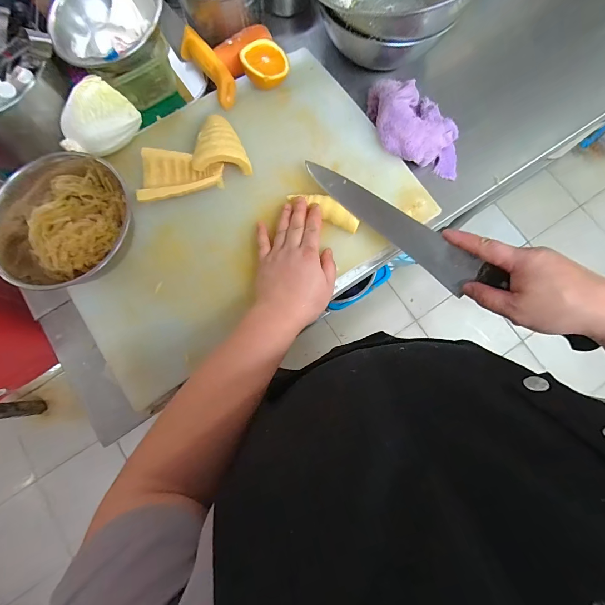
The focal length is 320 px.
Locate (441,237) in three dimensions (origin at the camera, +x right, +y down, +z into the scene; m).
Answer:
(0.164, -0.077, 0.379)

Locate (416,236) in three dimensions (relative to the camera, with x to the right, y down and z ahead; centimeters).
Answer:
(14.0, -8.1, 39.6)

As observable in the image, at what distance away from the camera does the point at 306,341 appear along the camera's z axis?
4.223ft

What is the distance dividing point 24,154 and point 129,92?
175 mm

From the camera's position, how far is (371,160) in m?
0.471

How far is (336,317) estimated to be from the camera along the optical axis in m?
1.286

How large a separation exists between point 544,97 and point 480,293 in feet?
1.837

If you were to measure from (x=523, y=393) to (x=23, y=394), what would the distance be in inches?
56.35

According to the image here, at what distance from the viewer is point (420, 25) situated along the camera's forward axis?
0.433m

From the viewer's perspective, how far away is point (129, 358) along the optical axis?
1.366 feet

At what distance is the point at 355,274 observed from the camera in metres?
0.465

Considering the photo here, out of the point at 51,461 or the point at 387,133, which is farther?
the point at 51,461

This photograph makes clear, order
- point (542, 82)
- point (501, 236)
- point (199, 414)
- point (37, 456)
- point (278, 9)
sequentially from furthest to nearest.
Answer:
point (501, 236)
point (37, 456)
point (542, 82)
point (278, 9)
point (199, 414)

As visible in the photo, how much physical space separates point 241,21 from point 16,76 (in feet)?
1.010

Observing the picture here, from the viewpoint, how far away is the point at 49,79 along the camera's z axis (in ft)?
1.379

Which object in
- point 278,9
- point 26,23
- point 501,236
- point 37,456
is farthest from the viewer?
point 501,236

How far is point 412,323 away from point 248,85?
1032 mm

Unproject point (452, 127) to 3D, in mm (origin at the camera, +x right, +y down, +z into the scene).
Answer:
(213, -248, 458)

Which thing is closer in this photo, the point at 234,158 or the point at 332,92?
the point at 234,158

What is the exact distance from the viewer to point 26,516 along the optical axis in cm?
113.5

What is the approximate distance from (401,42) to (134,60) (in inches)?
14.61

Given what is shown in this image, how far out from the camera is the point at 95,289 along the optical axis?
421 mm

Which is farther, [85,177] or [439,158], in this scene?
[439,158]
